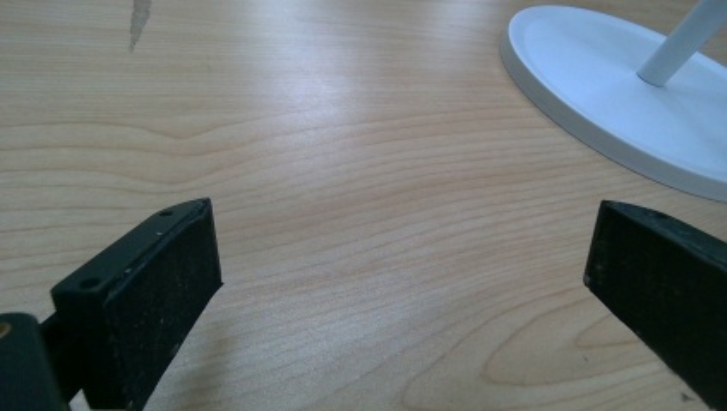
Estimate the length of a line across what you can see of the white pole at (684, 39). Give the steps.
Physical size ≈ 2.0 cm
Edge pixels: (674, 29), (696, 51)
Apparent size = √((696 - 674)² + (51 - 29)²) = 31 px
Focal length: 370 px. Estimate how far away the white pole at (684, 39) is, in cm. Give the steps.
Distance from the camera = focal length · physical size / apparent size = 370 · 2.0 / 31 = 23.9 cm
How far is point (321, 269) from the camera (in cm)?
12.5
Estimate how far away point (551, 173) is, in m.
0.182
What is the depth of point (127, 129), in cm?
14.9
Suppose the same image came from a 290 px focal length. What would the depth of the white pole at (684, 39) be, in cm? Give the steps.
Distance from the camera = focal length · physical size / apparent size = 290 · 2.0 / 31 = 18.7 cm
